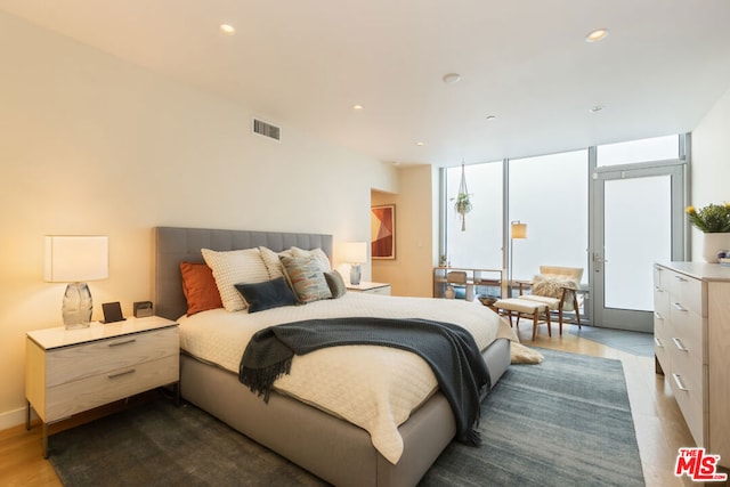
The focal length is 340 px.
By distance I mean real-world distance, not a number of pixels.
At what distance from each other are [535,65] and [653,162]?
3.23 m

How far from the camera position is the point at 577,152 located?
527 cm

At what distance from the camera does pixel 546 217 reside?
18.1 ft

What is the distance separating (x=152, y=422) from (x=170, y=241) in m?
1.40

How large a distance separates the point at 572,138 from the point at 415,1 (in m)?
3.62

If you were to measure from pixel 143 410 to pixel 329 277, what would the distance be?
187cm

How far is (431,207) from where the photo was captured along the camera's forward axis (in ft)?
20.3

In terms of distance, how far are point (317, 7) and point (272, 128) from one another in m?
1.99

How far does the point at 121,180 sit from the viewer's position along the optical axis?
2707 mm

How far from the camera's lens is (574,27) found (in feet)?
7.56

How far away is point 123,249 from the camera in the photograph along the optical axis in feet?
8.96

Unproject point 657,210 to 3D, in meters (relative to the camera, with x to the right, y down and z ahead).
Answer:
(4.08, -0.46, 4.68)

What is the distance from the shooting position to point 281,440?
6.07ft

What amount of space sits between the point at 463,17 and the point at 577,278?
410cm

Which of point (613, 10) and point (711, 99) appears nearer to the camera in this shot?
point (613, 10)

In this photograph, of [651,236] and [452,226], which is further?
[452,226]

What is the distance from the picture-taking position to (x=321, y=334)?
2.00 metres

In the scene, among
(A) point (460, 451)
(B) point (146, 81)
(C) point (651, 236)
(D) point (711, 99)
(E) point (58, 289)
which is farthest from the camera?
(C) point (651, 236)

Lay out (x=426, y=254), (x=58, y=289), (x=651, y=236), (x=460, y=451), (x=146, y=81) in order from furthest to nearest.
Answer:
(x=426, y=254)
(x=651, y=236)
(x=146, y=81)
(x=58, y=289)
(x=460, y=451)

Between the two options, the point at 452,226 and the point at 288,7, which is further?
the point at 452,226

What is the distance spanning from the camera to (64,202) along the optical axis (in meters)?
2.43

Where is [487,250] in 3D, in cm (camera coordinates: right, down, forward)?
(223, 12, 610)

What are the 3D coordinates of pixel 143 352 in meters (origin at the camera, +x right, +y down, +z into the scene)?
(-1.51, 0.74, 2.28)
